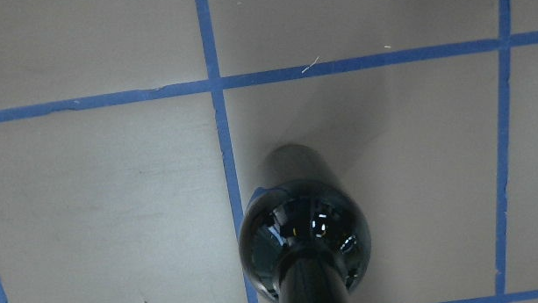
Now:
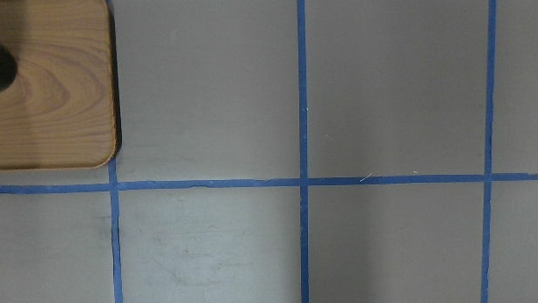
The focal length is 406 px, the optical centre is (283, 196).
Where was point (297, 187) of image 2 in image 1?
[208, 94]
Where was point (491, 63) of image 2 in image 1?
out of view
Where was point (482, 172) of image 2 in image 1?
[495, 35]
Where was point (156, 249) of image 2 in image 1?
[24, 209]
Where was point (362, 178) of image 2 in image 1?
[304, 68]
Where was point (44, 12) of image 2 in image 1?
out of view
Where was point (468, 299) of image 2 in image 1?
[477, 229]
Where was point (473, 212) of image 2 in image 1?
[482, 100]
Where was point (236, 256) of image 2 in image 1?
[138, 206]
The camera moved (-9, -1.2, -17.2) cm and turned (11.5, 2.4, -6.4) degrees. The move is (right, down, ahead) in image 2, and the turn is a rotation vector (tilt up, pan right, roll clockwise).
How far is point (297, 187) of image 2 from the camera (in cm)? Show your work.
In image 1: (208, 94)
Lens distortion: small
Corrected for the turn = (208, 94) rotated by (-11.5, -2.4, 6.4) degrees = (200, 169)
Parallax in x = 200 - 297 = -97 px
Pixels from centre = 200 - 283 = -83 px
Depth = (focal length × move right - pixels from centre × move ahead) / parallax = (406 × (-9) - (-83) × (-17.2)) / (-97) = (-3654 - 1427.6) / (-97) = -5081.6 / (-97) = 52.4 cm
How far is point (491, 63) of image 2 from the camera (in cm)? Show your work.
In image 1: out of view, so can't triangulate
Depth ≈ 51.8 cm
